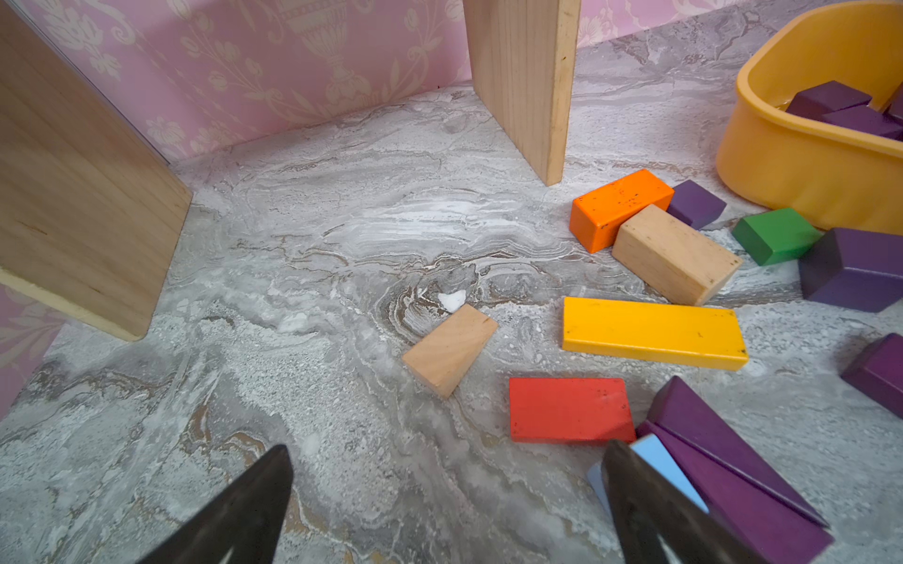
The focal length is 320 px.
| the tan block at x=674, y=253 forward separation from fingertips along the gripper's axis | 0.111m |
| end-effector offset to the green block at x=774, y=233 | Right by 0.204m; up by 0.021m; forward by 0.125m |
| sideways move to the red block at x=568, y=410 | Right by 0.063m |
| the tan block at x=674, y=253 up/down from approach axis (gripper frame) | Up by 0.015m |
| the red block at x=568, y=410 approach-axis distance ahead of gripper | 0.056m |
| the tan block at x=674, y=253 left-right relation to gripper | Right |
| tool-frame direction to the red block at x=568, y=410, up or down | Down |
